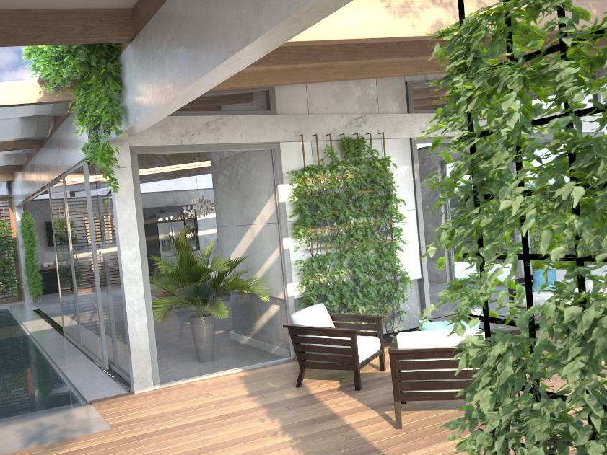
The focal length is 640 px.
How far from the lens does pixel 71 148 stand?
346 inches

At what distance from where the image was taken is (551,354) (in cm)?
197

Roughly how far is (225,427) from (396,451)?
158cm

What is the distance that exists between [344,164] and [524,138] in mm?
5960

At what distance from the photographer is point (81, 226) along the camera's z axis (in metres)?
8.79

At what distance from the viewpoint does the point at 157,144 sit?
6992 mm

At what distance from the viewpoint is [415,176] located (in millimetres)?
8702

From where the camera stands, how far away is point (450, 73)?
2.23 m

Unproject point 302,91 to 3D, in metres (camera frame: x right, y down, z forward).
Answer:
(-0.01, -1.67, 7.92)

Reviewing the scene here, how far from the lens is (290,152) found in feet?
25.7

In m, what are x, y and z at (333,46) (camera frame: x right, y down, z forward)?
(0.30, -1.82, 6.48)

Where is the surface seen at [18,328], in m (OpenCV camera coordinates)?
(-6.00, 2.13, 13.29)

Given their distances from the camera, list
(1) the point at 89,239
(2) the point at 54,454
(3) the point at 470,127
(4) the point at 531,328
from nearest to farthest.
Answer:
(4) the point at 531,328 < (3) the point at 470,127 < (2) the point at 54,454 < (1) the point at 89,239

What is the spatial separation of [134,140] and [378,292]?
3.58m

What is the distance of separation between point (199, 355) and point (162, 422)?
1542 millimetres

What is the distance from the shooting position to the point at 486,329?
2266 mm

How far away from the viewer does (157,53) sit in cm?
498

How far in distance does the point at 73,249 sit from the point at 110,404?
3788mm

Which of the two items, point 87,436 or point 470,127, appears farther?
point 87,436

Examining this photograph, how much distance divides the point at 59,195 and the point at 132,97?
204 inches

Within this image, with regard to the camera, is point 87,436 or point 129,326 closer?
point 87,436

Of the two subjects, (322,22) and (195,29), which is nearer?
(195,29)

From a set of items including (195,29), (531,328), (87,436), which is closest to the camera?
(531,328)
